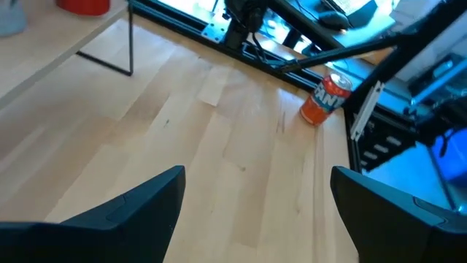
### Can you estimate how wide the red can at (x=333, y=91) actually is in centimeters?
6.3

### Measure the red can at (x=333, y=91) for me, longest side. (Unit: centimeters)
12.3

